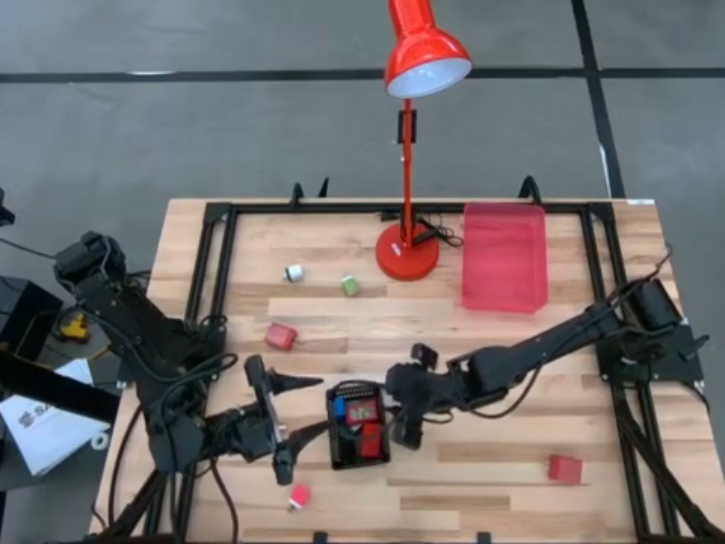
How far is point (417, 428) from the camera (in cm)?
81.1
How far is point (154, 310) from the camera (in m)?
0.827
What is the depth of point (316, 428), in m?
0.682
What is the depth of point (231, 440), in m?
0.637
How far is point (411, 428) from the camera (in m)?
0.802
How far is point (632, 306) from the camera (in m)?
0.689
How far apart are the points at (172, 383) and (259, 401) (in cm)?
11.7
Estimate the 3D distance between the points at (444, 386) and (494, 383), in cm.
7.3
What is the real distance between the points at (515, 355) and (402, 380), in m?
0.195
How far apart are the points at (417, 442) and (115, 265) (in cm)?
54.1
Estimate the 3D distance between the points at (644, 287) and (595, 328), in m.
0.097
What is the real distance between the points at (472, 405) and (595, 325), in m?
0.211
